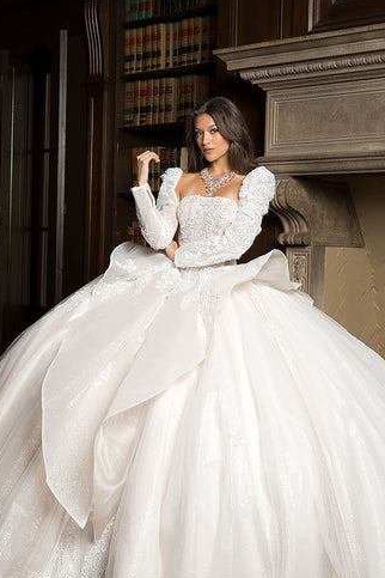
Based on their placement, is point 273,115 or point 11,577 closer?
point 11,577

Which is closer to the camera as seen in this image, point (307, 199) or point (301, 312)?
point (301, 312)

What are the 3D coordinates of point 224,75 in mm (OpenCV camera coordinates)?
(170, -1139, 4575)

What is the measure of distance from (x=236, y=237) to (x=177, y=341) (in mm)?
671

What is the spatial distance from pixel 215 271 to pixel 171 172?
685mm

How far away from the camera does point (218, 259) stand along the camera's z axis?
120 inches

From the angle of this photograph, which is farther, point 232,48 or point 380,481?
point 232,48

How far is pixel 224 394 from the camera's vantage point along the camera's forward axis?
2478 millimetres

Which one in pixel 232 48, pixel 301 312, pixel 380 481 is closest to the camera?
pixel 380 481

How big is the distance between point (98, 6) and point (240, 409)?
345 centimetres

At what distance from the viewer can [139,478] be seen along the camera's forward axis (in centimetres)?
235

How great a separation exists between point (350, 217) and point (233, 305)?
2.17 metres

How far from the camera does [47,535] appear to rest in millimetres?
2586

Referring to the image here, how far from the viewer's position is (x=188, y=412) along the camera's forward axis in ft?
8.12

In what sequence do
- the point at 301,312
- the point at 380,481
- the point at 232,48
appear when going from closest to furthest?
the point at 380,481 < the point at 301,312 < the point at 232,48

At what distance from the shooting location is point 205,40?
4.87 metres

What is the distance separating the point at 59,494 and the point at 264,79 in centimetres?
254

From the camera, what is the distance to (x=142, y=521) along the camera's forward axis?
2292 millimetres

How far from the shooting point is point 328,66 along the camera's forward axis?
13.1 ft

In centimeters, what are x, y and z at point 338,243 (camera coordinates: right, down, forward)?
(81, -25, 466)

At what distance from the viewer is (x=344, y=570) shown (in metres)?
2.28

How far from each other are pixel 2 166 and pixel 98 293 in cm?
282

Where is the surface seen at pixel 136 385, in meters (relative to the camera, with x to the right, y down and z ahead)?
(-0.16, 0.29, 2.48)
